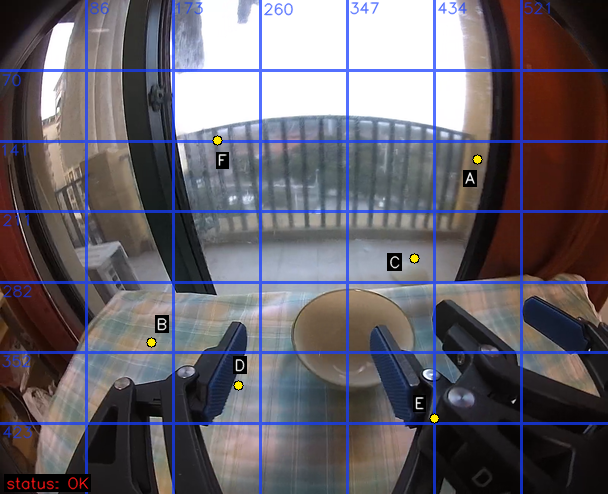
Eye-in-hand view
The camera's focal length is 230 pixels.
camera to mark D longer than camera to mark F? nope
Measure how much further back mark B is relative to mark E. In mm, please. 239 mm
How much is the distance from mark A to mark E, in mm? 543 mm
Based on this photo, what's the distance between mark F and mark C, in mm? 524 mm
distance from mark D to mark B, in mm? 161 mm
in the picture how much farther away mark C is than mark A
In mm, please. 168 mm
